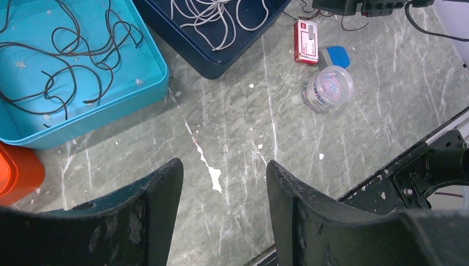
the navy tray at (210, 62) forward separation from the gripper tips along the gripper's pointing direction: 18 cm
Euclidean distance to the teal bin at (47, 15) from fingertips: 33 cm
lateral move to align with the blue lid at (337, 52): Right: 18 cm
